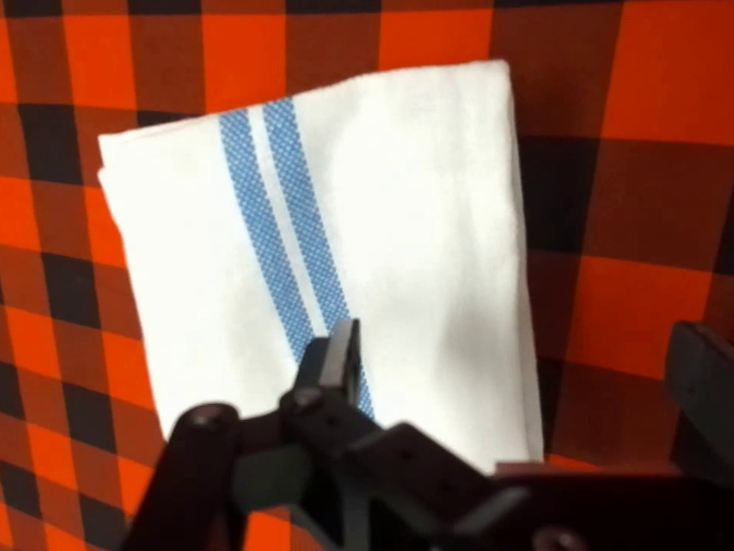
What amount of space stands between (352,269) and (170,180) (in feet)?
0.263

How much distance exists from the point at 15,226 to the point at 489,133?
0.961 ft

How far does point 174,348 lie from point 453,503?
18.7cm

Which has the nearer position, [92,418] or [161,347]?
[161,347]

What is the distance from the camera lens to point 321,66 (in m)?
0.218

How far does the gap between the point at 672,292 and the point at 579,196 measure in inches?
1.73

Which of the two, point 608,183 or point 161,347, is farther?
point 161,347

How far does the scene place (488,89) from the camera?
161 millimetres

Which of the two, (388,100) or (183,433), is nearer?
(183,433)

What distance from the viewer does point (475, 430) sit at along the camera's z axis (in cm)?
19.3

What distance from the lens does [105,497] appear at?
1.221ft

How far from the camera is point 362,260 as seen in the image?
0.199 meters

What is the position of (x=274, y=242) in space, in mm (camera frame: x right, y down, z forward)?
(-34, -12, 210)

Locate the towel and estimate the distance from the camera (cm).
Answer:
(420, 230), 18.5 cm

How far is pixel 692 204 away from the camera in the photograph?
16.9cm

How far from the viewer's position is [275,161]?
19.8 centimetres

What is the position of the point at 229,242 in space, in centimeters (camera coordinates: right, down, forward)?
(-5.2, -1.3, 21.7)

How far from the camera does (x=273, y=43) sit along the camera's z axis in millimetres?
226
